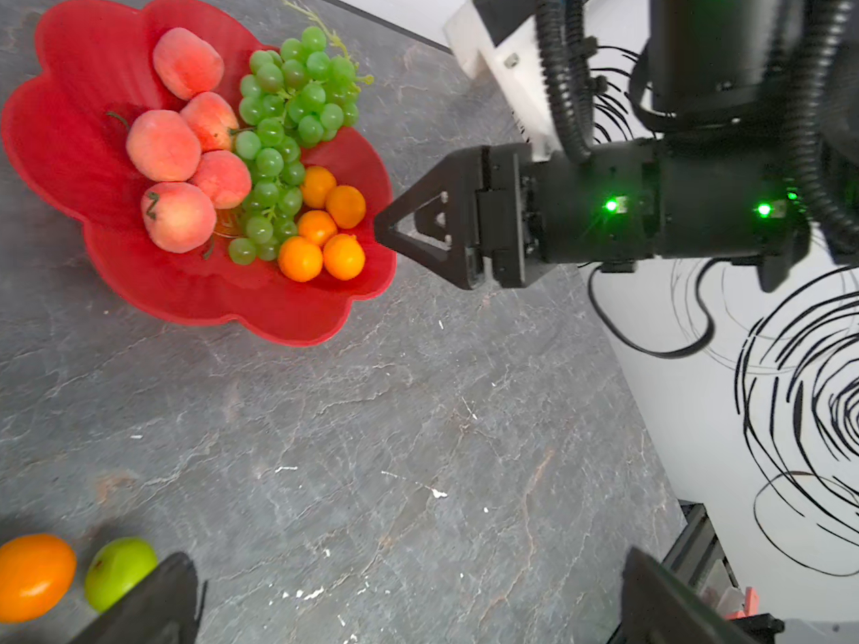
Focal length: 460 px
The approach-axis offset between the TCP and the red fruit bowl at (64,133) is 21.7cm.
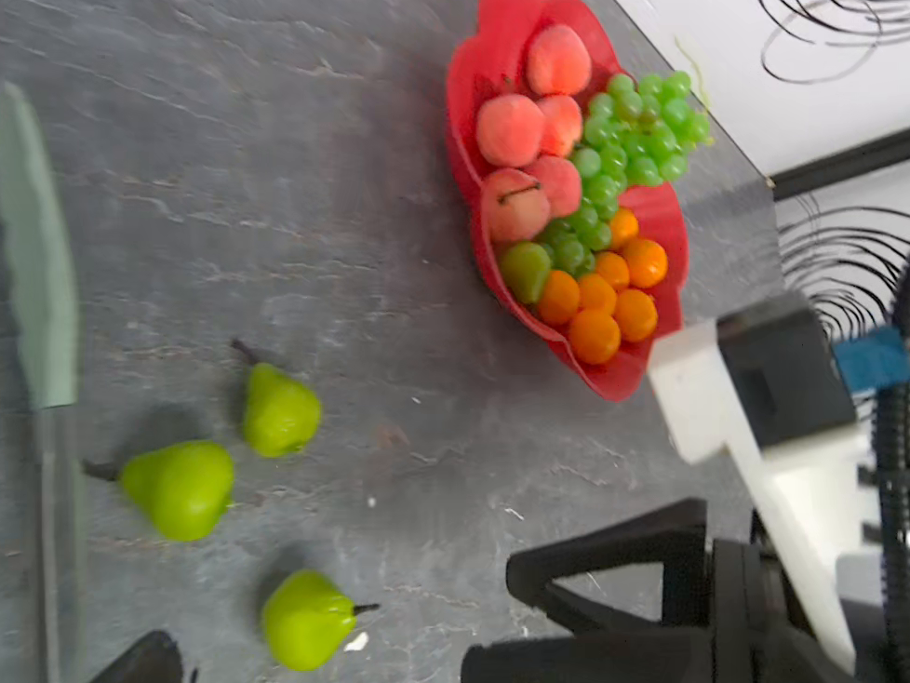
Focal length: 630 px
The approach-axis offset between the TCP and the red scalloped fruit bowl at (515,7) is 35.4cm.
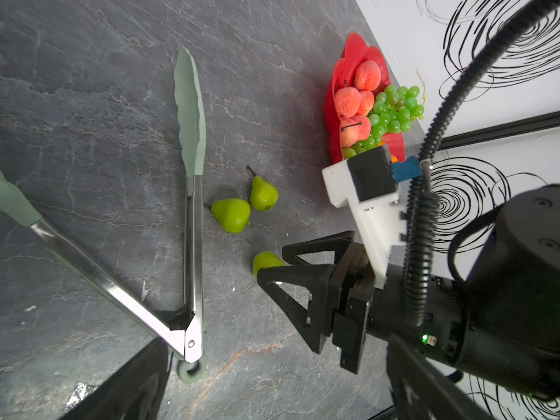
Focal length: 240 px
The approach-axis offset between the TCP and the red scalloped fruit bowl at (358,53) is 36.9cm.
